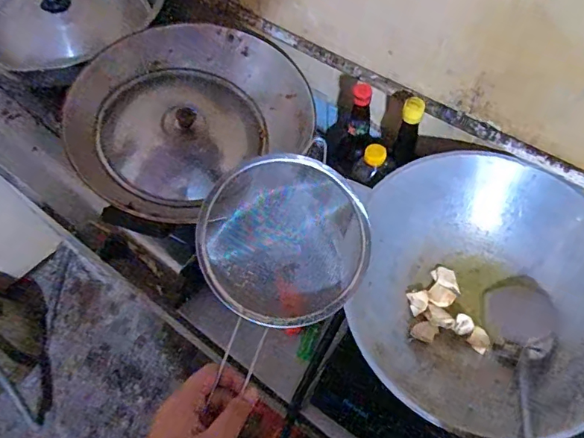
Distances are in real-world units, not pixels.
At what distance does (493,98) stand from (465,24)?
115mm

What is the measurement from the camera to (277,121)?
2.739 ft

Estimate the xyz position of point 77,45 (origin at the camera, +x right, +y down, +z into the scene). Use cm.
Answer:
(-42.6, -34.8, 96.9)

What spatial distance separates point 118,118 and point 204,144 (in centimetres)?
15.4

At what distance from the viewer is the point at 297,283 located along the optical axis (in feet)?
1.63

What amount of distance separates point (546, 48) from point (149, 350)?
131.2 cm

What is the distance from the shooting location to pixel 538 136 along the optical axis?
66.3 centimetres

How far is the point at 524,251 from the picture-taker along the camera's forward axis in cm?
68.5

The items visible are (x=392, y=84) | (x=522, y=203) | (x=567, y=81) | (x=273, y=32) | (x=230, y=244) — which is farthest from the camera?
(x=273, y=32)

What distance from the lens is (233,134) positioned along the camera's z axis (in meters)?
0.81

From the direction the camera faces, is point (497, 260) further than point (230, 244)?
Yes

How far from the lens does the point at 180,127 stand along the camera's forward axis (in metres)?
0.79

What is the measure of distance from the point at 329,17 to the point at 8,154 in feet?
2.34

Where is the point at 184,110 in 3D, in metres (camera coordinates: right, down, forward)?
(-0.171, -0.178, 0.773)

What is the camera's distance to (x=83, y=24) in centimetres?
96.5

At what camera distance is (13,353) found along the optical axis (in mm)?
1353

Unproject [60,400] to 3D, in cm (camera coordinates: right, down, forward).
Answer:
(-64.7, 51.3, 137.4)

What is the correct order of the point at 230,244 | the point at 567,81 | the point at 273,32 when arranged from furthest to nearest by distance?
1. the point at 273,32
2. the point at 567,81
3. the point at 230,244

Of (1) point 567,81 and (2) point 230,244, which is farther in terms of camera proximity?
(1) point 567,81

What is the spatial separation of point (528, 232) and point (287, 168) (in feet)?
1.40

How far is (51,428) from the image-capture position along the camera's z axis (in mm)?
1348

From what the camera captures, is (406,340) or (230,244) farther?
(406,340)

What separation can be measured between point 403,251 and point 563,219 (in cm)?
24.2
